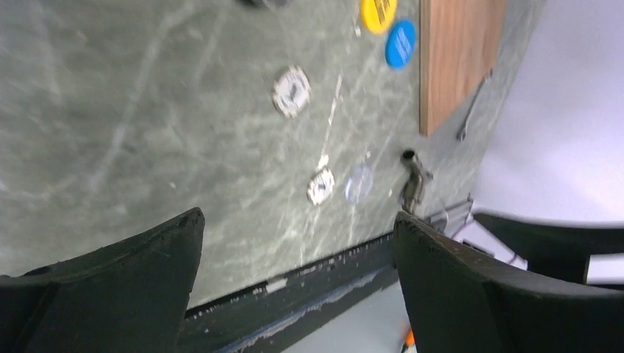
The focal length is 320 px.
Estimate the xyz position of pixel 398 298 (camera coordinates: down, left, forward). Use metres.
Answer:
(0.255, -0.186, 0.674)

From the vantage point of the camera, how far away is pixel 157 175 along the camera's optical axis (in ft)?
0.68

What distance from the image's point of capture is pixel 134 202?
0.20 m

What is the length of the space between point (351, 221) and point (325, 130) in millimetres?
151

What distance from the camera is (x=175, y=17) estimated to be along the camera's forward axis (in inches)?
7.09

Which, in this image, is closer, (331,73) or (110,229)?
(110,229)

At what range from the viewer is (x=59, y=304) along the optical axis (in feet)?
0.21

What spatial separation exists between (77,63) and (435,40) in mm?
354

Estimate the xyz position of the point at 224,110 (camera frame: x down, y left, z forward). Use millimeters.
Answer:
(-48, 61, 225)

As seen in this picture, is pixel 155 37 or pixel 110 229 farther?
pixel 110 229

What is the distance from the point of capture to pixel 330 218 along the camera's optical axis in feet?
1.24

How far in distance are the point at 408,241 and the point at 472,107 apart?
54.0 cm

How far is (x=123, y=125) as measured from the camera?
0.18m

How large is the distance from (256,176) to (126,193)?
0.10 m

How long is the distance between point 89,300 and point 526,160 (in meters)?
0.88

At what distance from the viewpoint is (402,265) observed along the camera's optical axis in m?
0.13

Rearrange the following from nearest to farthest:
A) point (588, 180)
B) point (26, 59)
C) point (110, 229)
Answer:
point (26, 59)
point (110, 229)
point (588, 180)

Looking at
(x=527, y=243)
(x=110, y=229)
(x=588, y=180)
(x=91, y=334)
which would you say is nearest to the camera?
(x=91, y=334)

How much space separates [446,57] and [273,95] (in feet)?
0.89

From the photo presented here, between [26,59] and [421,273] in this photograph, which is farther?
[26,59]

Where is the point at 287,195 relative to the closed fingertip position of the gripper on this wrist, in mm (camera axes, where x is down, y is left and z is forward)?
(-1, 17, 157)

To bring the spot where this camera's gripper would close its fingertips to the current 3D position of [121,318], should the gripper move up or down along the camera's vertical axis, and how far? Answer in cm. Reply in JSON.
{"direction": "down", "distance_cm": 2.0}

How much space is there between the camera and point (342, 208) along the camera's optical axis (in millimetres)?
386

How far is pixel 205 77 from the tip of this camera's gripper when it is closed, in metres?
0.12

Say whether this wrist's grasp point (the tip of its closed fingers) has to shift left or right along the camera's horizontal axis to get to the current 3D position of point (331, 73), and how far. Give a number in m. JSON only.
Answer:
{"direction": "right", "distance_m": 0.025}

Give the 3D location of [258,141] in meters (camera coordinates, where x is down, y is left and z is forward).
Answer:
(-0.030, 0.042, 0.257)

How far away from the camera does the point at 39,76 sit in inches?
5.85
